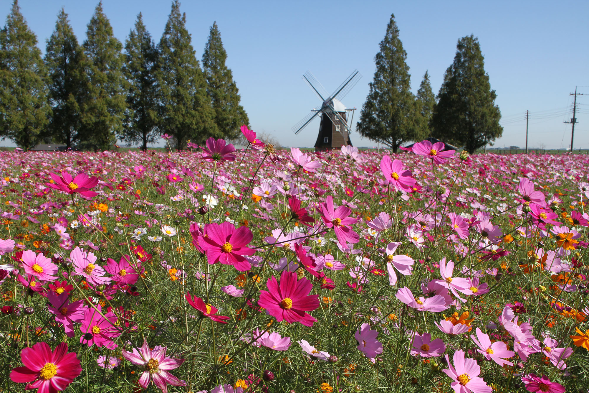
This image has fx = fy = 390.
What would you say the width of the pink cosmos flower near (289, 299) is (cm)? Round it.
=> ~8 cm.
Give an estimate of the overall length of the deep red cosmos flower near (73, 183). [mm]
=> ~69 mm.
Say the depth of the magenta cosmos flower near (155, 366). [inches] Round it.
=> ~20 in.
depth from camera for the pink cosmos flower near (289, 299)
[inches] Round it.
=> ~20 in.
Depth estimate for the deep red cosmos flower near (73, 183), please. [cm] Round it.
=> ~55 cm.
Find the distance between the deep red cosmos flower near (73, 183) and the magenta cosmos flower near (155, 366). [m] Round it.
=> ~0.27 m.
